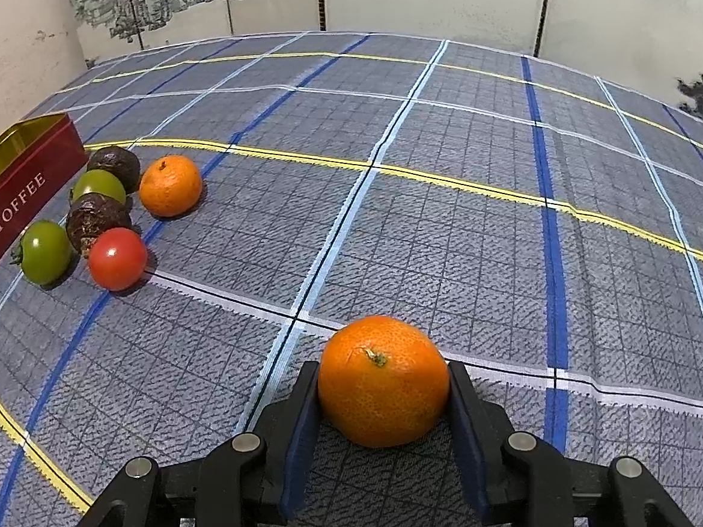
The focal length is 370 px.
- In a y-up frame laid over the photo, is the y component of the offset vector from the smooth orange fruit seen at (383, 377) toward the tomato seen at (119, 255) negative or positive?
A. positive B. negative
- A. positive
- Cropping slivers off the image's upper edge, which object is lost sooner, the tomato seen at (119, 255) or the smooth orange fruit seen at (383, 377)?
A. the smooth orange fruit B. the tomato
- B. the tomato
